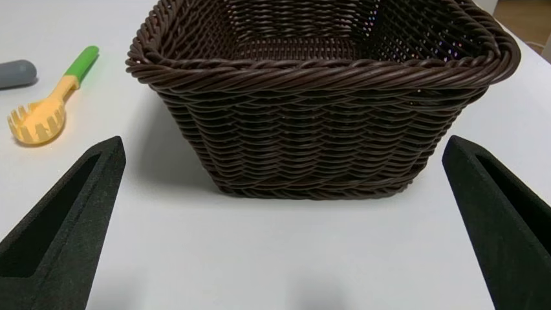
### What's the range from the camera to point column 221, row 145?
24.7 centimetres

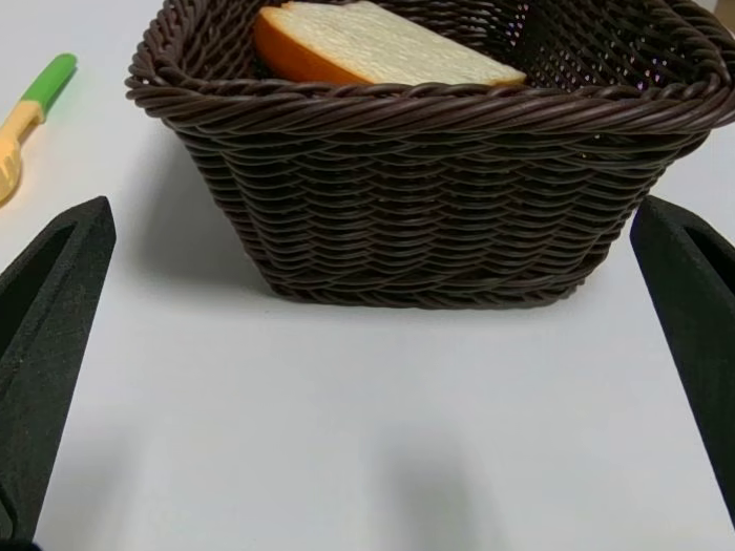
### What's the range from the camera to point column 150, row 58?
21.7 centimetres

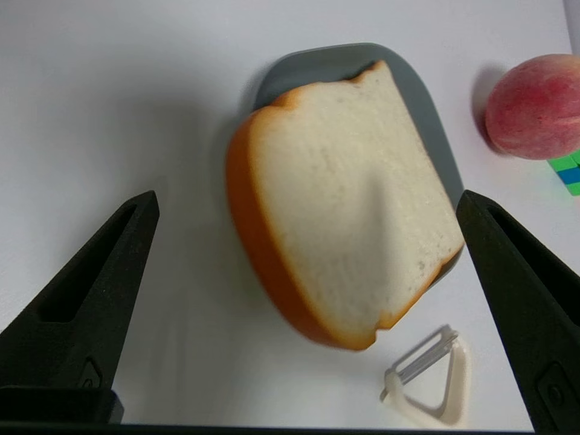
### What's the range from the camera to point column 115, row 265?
9.0 centimetres

